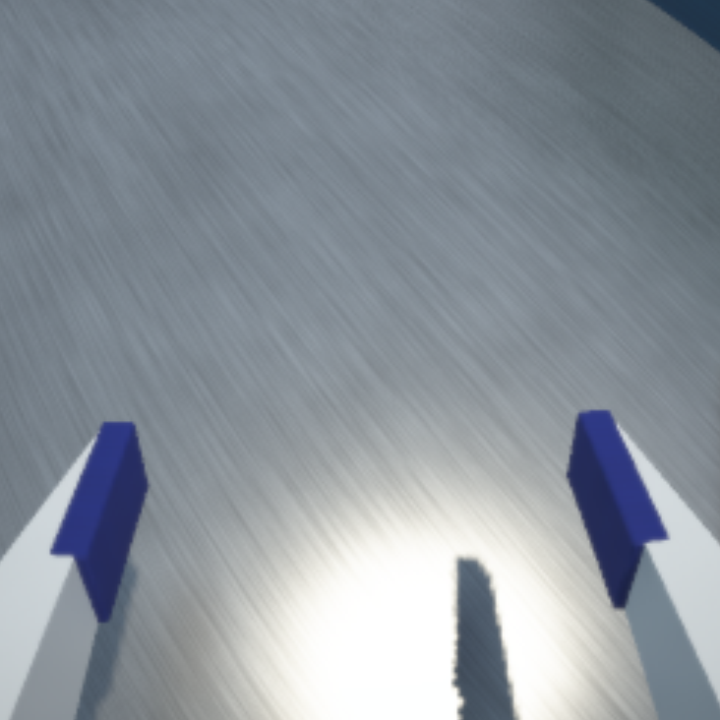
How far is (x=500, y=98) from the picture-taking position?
27.9 centimetres

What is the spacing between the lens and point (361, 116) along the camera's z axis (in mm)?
268

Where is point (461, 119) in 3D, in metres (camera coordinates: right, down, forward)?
(0.038, -0.089, 0.271)

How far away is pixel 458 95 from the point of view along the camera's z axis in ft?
0.91

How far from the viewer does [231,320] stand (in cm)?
21.9

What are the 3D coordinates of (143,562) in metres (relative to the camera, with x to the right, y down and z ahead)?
(-0.053, 0.051, 0.181)

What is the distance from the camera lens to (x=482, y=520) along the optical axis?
0.635ft

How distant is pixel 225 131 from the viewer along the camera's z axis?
259 mm

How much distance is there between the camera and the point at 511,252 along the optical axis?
0.787 ft

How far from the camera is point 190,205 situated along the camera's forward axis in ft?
0.79

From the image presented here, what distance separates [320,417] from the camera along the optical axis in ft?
0.67
